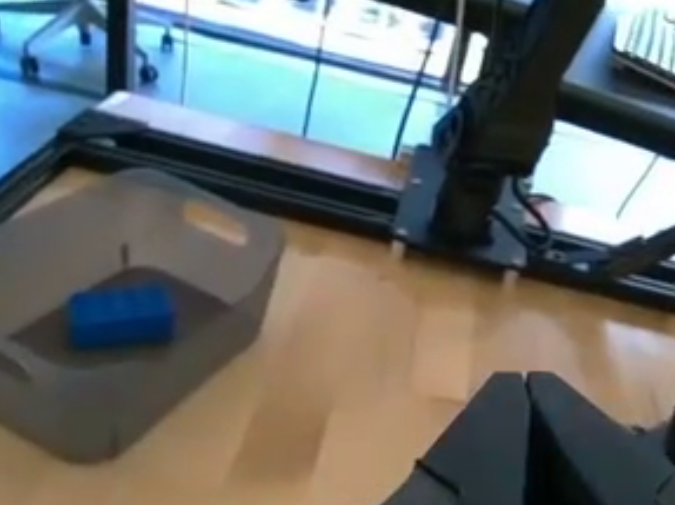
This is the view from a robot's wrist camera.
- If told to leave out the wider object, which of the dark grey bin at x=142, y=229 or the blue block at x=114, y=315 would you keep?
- the blue block
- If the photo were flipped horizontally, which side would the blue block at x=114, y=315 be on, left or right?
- right
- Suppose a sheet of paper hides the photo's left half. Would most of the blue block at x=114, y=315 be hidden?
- yes
